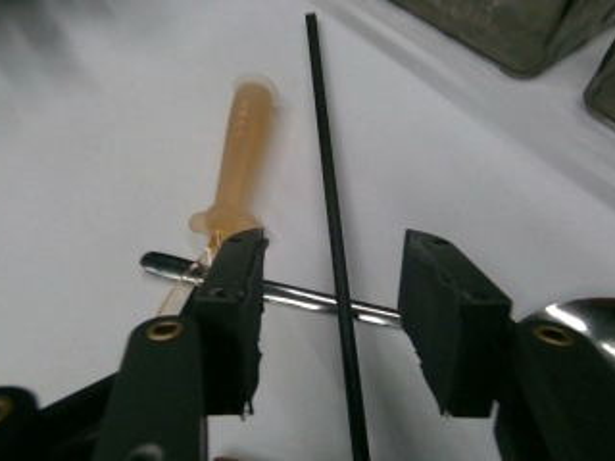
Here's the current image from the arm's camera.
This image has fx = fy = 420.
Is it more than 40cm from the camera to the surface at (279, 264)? No
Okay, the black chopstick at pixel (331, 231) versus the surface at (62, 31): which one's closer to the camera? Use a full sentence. In this photo, of the black chopstick at pixel (331, 231) and the surface at (62, 31), the one closer to the camera is the black chopstick at pixel (331, 231).
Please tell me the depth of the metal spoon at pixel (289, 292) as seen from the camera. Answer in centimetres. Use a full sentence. The camera sees the metal spoon at pixel (289, 292) at a depth of 15.2cm.
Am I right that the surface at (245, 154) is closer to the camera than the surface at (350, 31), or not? Yes
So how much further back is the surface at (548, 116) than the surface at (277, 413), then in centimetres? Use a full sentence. The surface at (548, 116) is farther from the camera than the surface at (277, 413) by 4.8cm.
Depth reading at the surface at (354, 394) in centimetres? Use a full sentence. Judging by eye, the surface at (354, 394) is 12.9cm from the camera.
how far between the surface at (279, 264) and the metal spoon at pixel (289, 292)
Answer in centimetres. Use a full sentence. Measured point to point, the surface at (279, 264) and the metal spoon at pixel (289, 292) are 1.3cm apart.
